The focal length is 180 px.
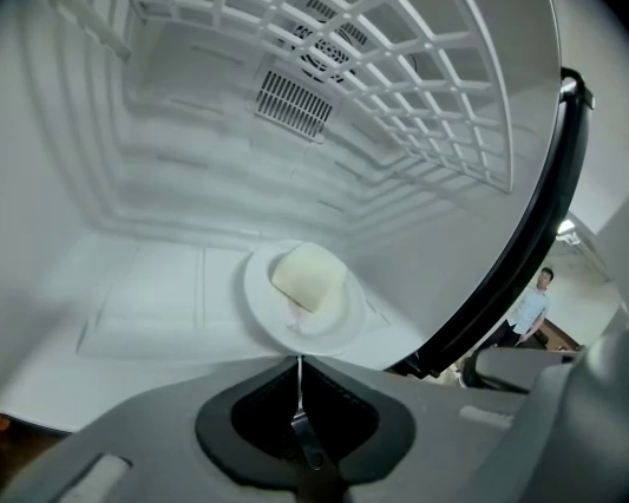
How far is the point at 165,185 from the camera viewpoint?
15.4cm

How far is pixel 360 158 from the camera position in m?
0.253

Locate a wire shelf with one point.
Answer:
(401,77)

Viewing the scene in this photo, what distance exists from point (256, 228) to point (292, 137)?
124 mm

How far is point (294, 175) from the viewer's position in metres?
0.224

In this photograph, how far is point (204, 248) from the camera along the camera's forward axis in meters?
0.169

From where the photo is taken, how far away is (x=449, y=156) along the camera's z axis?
171 millimetres

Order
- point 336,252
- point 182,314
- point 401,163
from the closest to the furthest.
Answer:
point 182,314 → point 401,163 → point 336,252

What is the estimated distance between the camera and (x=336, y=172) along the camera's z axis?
0.820 feet

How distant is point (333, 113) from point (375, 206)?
152 millimetres

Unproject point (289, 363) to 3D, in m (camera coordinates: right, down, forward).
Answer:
(-0.014, 0.065, 0.091)

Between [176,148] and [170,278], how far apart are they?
0.442 ft

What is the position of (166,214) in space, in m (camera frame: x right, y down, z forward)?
(-0.167, -0.047, 0.167)

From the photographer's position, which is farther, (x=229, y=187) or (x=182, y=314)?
(x=229, y=187)

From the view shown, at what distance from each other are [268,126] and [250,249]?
0.146 metres

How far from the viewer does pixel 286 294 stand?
0.513 ft

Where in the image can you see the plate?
(261,309)

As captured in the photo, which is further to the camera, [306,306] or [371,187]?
[371,187]

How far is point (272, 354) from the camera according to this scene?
11.1cm
